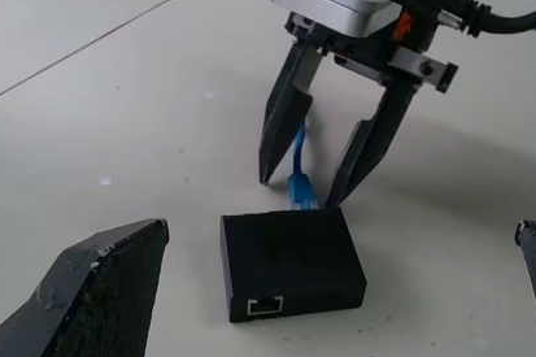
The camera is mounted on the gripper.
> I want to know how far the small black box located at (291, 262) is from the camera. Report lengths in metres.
Approximately 0.209 metres.
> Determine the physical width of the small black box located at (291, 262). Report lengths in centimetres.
Roughly 5.5 centimetres.
